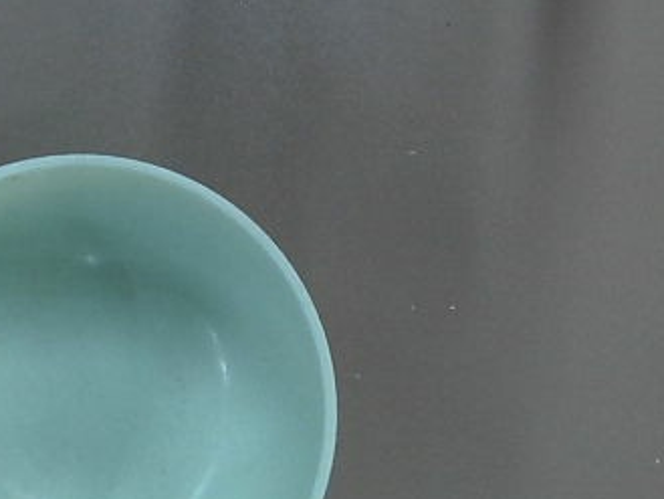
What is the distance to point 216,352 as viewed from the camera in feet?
0.95

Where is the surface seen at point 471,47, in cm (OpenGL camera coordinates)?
(4.7, 6.9, -32.4)

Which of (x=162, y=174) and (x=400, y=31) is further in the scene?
(x=400, y=31)

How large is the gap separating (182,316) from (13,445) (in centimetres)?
6.5

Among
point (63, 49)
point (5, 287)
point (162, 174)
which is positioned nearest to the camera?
point (162, 174)

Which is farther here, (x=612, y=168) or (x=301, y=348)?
(x=612, y=168)

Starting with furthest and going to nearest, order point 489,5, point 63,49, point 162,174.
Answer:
1. point 489,5
2. point 63,49
3. point 162,174

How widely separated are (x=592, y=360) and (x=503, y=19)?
11.9 cm

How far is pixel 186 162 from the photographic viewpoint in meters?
0.30

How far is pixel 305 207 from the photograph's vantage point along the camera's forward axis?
0.31 metres

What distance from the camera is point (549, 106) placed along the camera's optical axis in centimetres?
32.6

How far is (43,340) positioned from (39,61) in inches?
3.63

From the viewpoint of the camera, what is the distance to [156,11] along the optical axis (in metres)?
0.31

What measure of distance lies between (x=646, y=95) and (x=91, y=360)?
20.7cm

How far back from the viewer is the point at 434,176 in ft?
1.04

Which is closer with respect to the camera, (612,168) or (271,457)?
(271,457)

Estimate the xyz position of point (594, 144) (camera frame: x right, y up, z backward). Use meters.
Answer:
(0.088, 0.036, -0.327)

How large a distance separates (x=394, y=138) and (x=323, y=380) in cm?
10.2

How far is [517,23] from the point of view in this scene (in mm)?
327

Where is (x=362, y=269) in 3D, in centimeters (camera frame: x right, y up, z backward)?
(1.0, -0.7, -31.0)

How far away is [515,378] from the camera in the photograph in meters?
0.31

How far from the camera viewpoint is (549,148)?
1.064 feet

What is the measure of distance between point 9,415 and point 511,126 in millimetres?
190
